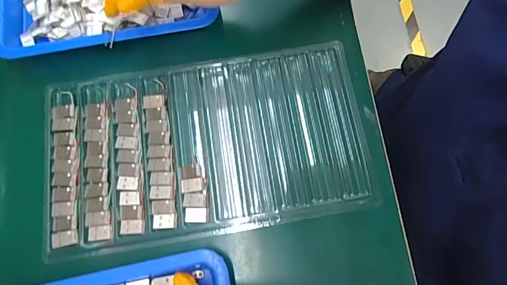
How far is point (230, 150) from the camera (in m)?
0.321
